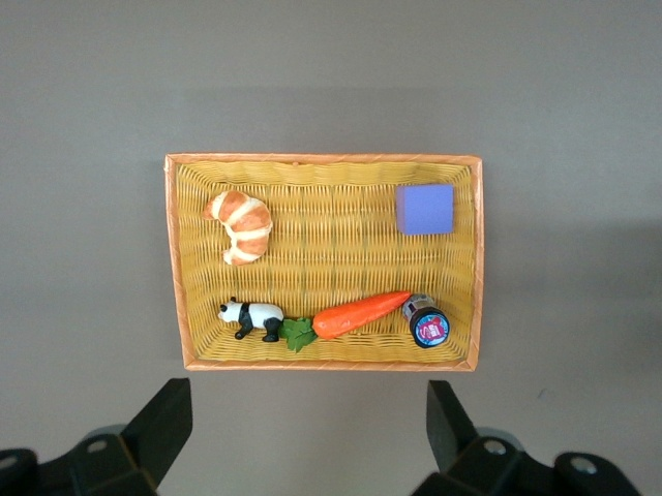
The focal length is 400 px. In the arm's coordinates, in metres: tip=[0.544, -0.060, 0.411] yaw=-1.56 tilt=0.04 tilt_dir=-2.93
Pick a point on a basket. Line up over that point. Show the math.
Basket: pixel (338, 250)
Spot straight below the gripper: (325, 260)
Gap right in the picture ≈ 0.020 m
Gap up in the picture ≈ 0.014 m
Picture right, in the arm's axes = (cos(yaw), sin(yaw)) = (cos(-1.56), sin(-1.56)) = (0.011, -1.000)
Picture up, in the arm's axes = (-sin(yaw), cos(yaw)) = (1.000, 0.011)
Move = gap right × picture right + gap up × picture up = 0.020 × (0.011, -1.000) + 0.014 × (1.000, 0.011) = (0.014, -0.020) m
New position = tip + move = (0.544, -0.060) + (0.014, -0.020) = (0.558, -0.080) m
Distance to move = √(0.014² + (-0.020)²) = 0.024 m
Already lined up (within 0.02 m)? 0.024 ≥ 0.02, so no
